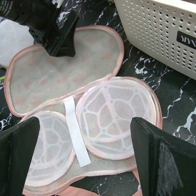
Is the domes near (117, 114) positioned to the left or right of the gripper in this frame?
right

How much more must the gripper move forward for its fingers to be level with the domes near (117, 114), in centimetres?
about 9.9 cm

